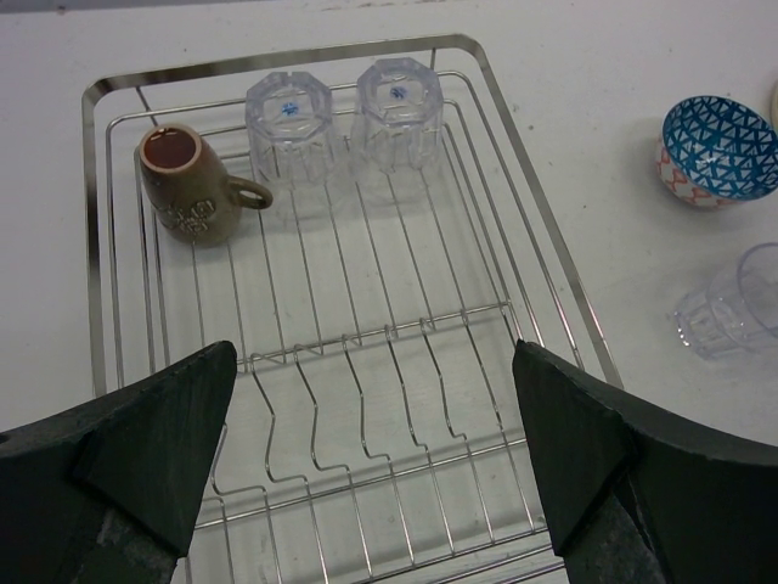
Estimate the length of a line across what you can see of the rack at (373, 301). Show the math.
True span ≈ 42.7 cm
Edge pixels: (92, 344), (584, 299)
Span in pixels = √((584 - 92)² + (344 - 299)²) = 494 px
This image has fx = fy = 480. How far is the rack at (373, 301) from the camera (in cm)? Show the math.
Distance from the camera = focal length · true span / span in pixels = 480 · 42.7 / 494 = 41.5 cm
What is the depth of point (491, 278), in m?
0.434
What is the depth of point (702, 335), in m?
0.429
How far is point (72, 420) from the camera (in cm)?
8.6
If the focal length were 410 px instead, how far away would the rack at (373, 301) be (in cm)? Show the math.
Distance from the camera = focal length · true span / span in pixels = 410 · 42.7 / 494 = 35.4 cm
